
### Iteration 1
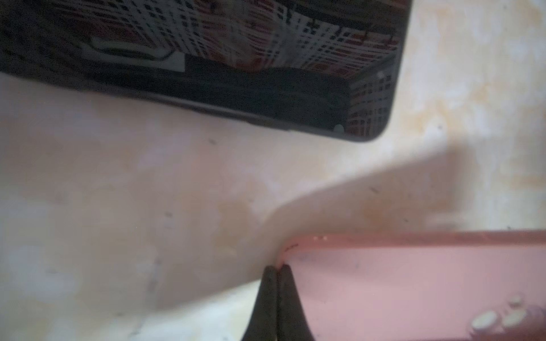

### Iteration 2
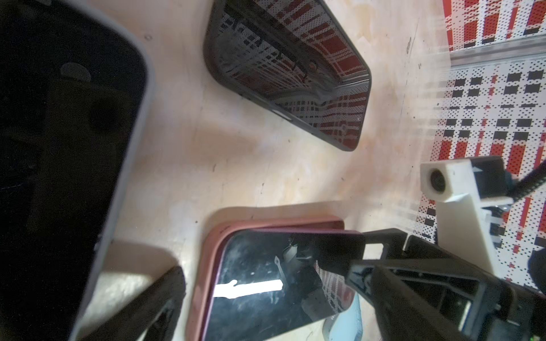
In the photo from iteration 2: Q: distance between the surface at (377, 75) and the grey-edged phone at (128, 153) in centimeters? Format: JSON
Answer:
{"answer_cm": 24.2}
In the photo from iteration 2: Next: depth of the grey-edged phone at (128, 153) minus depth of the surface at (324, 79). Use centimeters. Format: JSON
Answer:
{"answer_cm": -7.0}
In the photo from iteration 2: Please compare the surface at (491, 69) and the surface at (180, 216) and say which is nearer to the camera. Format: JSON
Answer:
{"answer": "surface at (180, 216)"}
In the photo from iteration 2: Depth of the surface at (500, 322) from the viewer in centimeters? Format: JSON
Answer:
{"answer_cm": 12.1}
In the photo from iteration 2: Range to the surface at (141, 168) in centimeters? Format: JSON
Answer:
{"answer_cm": 7.9}
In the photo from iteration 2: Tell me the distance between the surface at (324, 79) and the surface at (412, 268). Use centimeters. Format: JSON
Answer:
{"answer_cm": 13.7}
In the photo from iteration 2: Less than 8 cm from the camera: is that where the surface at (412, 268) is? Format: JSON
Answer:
{"answer": false}
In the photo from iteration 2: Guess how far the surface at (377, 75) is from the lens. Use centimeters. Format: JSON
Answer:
{"answer_cm": 21.7}
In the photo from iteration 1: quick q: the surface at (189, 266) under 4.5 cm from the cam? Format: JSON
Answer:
{"answer": false}
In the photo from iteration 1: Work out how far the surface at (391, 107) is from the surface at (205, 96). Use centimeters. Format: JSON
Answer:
{"answer_cm": 8.3}
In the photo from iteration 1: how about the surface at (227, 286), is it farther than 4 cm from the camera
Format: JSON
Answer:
{"answer": true}
